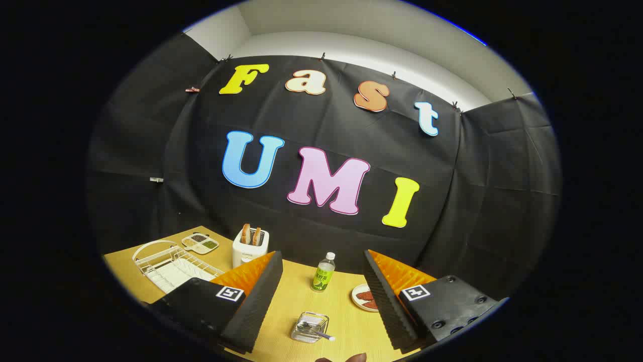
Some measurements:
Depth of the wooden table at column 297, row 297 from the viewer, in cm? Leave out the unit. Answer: 43.5
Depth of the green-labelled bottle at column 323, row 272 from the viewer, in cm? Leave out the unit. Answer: 47.3
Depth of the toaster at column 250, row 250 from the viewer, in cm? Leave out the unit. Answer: 44.9
